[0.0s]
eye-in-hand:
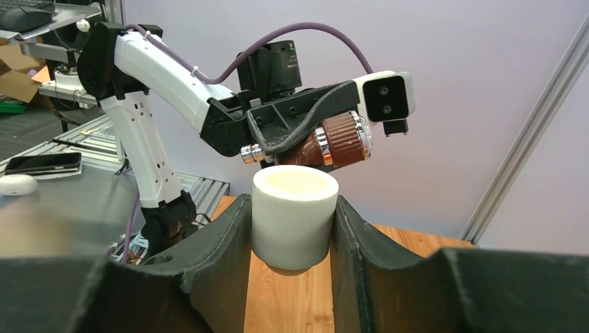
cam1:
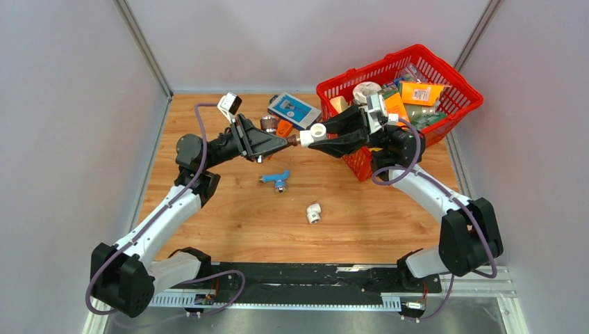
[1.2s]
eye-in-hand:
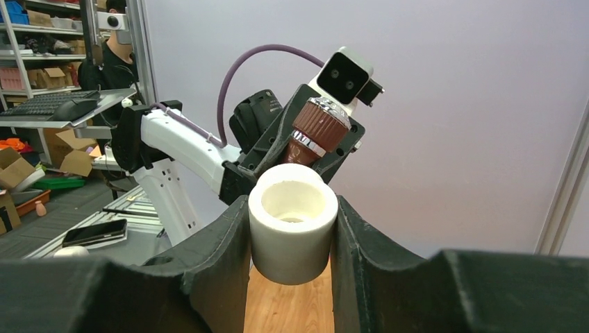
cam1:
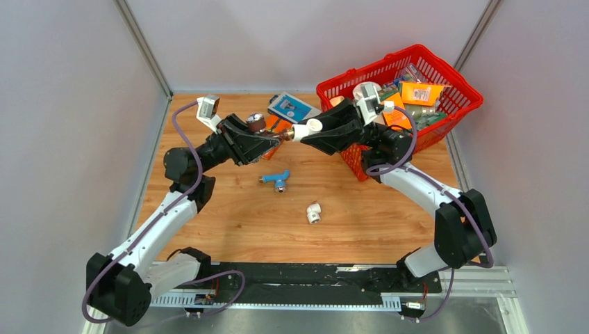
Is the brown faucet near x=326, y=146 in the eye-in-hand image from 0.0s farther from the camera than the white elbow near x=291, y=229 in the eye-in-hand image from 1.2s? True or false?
True.
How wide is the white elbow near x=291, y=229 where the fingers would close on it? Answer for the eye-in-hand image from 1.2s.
Roughly 3.1 centimeters.
